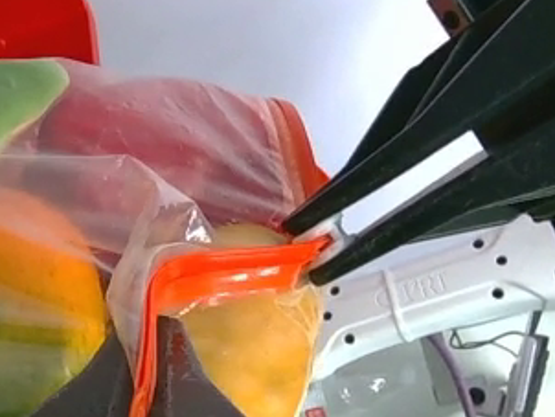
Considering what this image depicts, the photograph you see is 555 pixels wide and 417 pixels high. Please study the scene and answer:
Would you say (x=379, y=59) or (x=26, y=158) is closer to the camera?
(x=26, y=158)

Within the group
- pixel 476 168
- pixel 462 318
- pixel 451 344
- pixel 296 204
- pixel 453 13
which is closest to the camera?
pixel 476 168

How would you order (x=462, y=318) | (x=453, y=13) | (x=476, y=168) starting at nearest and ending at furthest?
(x=476, y=168)
(x=453, y=13)
(x=462, y=318)

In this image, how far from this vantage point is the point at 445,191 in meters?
0.179

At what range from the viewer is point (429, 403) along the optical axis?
102.3 centimetres

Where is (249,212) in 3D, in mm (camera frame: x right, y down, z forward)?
(-8, 1, 196)

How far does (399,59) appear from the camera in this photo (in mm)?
759

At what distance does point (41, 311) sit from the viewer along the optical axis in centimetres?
16.5

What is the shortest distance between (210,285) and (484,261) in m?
0.371

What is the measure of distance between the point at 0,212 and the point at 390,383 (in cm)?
80.3

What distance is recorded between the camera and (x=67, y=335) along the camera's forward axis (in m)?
0.163

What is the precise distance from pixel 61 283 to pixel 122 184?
0.033 metres

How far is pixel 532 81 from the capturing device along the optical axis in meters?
0.172

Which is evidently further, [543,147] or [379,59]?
[379,59]

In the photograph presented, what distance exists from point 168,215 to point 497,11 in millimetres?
102

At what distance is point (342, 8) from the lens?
2.363ft

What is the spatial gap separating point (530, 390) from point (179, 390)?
75.0 cm

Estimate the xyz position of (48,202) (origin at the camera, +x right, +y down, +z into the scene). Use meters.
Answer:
(-0.059, -0.001, 0.179)

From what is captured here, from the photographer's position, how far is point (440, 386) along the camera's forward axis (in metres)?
0.976

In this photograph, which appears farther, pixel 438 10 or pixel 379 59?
pixel 379 59

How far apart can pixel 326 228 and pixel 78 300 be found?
2.58 inches

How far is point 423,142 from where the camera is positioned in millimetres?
179

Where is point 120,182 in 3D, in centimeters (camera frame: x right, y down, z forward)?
(-4.2, -0.7, 18.8)
